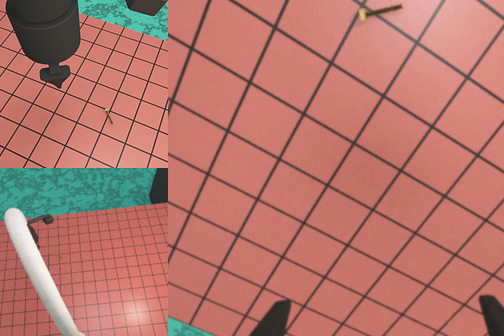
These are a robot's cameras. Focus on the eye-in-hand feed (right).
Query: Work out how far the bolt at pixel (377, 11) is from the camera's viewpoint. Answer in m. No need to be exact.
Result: 0.30 m
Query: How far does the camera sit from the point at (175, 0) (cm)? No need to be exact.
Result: 33 cm
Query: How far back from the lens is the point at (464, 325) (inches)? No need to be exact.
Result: 18 in
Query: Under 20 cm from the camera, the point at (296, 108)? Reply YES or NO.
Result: NO
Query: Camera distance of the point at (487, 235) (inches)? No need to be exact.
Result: 15 in
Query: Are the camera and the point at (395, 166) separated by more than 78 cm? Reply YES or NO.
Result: NO
